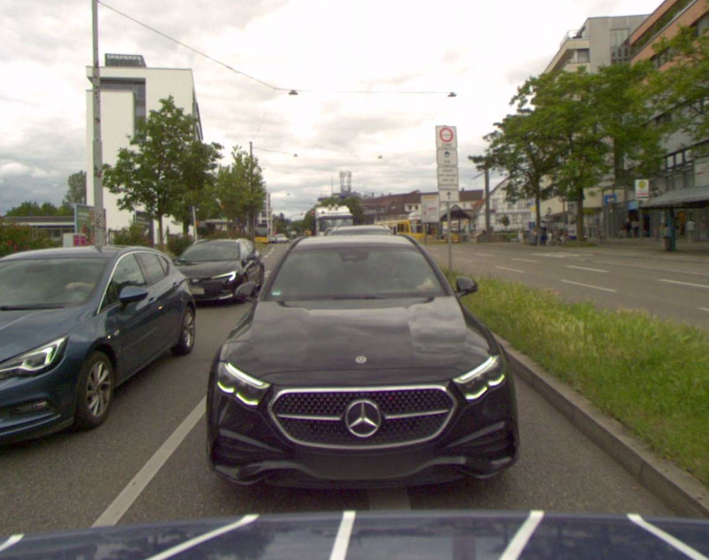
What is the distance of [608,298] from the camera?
13225 millimetres

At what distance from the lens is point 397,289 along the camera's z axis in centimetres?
648

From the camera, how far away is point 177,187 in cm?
2709

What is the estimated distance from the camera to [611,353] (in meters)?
5.60

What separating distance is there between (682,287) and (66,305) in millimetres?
15888

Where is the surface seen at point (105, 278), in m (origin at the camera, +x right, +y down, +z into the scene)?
(-2.43, -0.03, 5.40)

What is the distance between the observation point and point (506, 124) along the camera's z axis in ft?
142

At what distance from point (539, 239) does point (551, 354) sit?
38625 millimetres

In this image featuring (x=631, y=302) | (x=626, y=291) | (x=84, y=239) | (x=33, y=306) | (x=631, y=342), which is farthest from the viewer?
(x=84, y=239)

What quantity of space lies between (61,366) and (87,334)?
20.9 inches

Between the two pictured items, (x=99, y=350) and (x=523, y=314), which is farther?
(x=523, y=314)

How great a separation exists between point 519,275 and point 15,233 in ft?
51.3

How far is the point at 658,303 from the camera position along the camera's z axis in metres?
12.5

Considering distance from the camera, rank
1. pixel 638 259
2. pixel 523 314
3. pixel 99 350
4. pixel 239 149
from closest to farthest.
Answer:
pixel 99 350 → pixel 523 314 → pixel 638 259 → pixel 239 149

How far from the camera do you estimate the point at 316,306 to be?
556 centimetres

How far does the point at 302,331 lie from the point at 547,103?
40127 mm

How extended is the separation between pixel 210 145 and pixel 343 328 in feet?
84.2

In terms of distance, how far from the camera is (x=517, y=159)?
134 feet

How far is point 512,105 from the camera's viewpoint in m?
39.9

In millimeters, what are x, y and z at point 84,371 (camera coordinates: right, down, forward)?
(-2103, 698, 4376)

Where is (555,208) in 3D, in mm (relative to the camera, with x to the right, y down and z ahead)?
(26020, -9535, 71713)

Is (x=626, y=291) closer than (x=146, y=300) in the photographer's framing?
No
